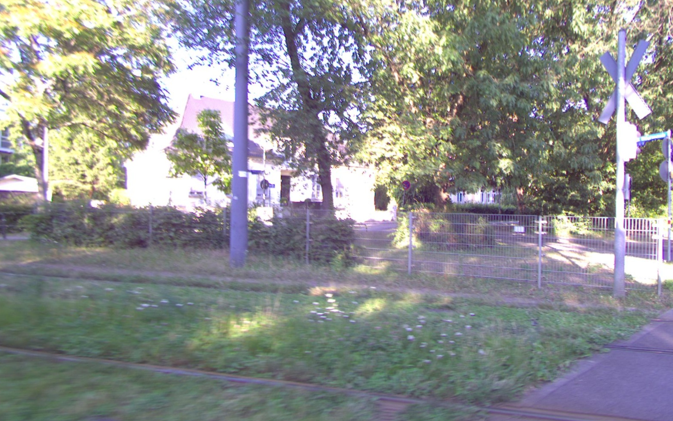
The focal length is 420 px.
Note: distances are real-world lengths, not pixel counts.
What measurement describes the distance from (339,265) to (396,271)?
1.20 meters

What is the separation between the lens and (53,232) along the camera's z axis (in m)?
13.8

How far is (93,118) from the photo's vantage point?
62.9ft

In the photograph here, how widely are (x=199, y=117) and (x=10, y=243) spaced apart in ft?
35.8

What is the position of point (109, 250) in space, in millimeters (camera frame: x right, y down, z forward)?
(-6305, 1064, 12173)

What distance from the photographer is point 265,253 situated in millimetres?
10594

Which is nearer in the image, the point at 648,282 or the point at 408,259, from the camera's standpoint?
the point at 648,282

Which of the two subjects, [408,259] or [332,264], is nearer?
[332,264]

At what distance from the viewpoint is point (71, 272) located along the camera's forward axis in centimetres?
915

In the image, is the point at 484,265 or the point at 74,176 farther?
the point at 74,176

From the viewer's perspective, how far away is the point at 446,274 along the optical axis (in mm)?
8932

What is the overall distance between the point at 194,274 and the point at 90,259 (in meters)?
3.79

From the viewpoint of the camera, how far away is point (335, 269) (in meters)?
8.82

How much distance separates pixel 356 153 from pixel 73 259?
24.1 feet

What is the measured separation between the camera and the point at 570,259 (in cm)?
1060

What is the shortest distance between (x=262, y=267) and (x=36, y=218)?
956 cm

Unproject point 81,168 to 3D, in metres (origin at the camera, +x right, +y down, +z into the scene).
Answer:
(-23.41, -3.71, 40.36)

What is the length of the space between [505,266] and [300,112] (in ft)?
19.5

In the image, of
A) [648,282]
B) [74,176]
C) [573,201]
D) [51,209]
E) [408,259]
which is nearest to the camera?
[648,282]

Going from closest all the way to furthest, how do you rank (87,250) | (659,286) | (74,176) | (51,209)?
(659,286)
(87,250)
(51,209)
(74,176)

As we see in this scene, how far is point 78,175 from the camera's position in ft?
130

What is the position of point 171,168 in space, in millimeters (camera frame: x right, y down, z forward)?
(-8484, -2062, 22331)

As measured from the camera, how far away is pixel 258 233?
1107 centimetres
